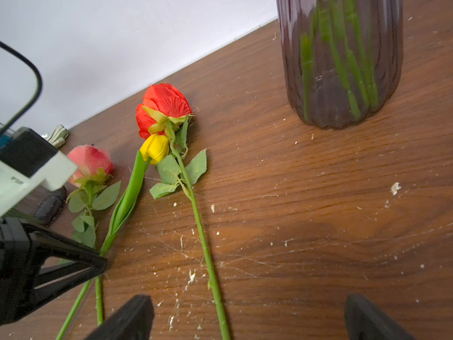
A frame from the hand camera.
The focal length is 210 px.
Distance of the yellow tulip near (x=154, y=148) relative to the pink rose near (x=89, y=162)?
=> approx. 12.5 cm
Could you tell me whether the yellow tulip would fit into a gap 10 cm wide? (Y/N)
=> Y
